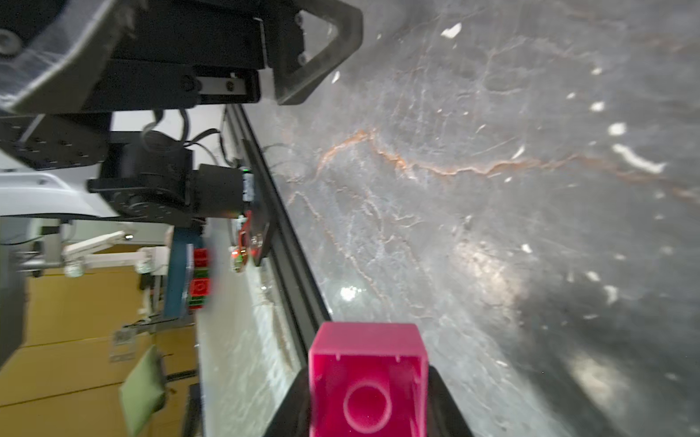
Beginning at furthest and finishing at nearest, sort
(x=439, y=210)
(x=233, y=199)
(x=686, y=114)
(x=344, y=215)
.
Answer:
(x=233, y=199) → (x=344, y=215) → (x=439, y=210) → (x=686, y=114)

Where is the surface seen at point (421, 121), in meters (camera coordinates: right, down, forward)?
(0.038, -0.049, 0.157)

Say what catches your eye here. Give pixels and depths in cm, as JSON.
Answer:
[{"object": "pink brick", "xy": [368, 388], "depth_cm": 8.2}]

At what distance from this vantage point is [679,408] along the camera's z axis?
73mm

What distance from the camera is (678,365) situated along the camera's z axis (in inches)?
2.88

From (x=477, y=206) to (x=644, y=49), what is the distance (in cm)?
6.8

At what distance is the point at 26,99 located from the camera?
10.2cm

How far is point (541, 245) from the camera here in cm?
10.3

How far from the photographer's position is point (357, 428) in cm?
7.8

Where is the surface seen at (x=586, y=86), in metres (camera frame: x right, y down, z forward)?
(0.079, -0.041, 0.093)

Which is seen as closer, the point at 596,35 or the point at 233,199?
the point at 596,35

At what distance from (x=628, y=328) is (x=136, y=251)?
1371mm

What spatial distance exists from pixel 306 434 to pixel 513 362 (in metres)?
0.080

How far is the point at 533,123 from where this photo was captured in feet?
0.352

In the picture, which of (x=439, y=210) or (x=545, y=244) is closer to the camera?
(x=545, y=244)

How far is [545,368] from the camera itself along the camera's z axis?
100mm

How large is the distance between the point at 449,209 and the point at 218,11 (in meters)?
0.157

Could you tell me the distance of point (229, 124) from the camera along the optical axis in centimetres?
58.6
